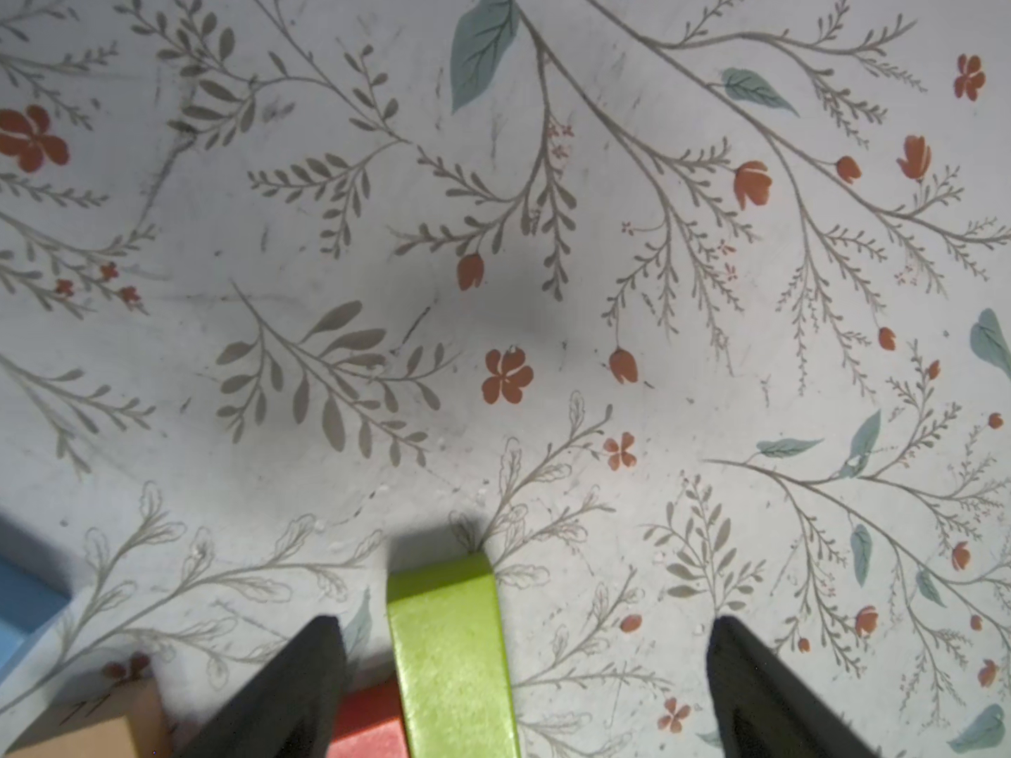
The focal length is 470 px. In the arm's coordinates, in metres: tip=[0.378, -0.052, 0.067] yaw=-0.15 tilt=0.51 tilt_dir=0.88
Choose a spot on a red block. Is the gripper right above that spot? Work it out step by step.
Red block: at (367, 738)
Going straight down, the gripper lands at: (477, 544)
Offset right in the picture ~ -0.032 m
Offset up in the picture ~ -0.042 m
Picture right, in the arm's axes = (cos(yaw), sin(yaw)) = (cos(-0.15), sin(-0.15)) = (0.989, -0.149)
Picture up, in the arm's axes = (-sin(yaw), cos(yaw)) = (0.149, 0.989)
Move = offset right * picture right + offset up * picture up = -0.032 * (0.989, -0.149) + (-0.042) * (0.149, 0.989) = (-0.038, -0.037) m
Target = tip + move = (0.378, -0.052) + (-0.038, -0.037) = (0.340, -0.089) m
Length of the move = sqrt((-0.038)**2 + (-0.037)**2) = 0.053 m
Lined up (within 0.02 m)? 0.053 >= 0.02, so no
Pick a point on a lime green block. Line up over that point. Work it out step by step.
Lime green block: at (455, 674)
Going straight down, the gripper lands at: (477, 544)
Offset right in the picture ~ -0.009 m
Offset up in the picture ~ -0.030 m
Picture right, in the arm's axes = (cos(yaw), sin(yaw)) = (cos(-0.15), sin(-0.15)) = (0.989, -0.149)
Picture up, in the arm's axes = (-sin(yaw), cos(yaw)) = (0.149, 0.989)
Move = offset right * picture right + offset up * picture up = -0.009 * (0.989, -0.149) + (-0.030) * (0.149, 0.989) = (-0.013, -0.028) m
Target = tip + move = (0.378, -0.052) + (-0.013, -0.028) = (0.365, -0.080) m
Length of the move = sqrt((-0.013)**2 + (-0.028)**2) = 0.031 m
Already lined up (within 0.02 m)? 0.031 >= 0.02, so no
